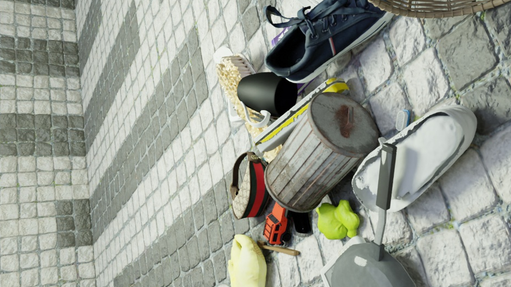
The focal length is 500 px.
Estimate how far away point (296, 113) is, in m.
0.913
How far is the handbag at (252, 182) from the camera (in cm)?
116.8
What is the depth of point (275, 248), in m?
1.087
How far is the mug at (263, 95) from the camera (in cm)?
97.1
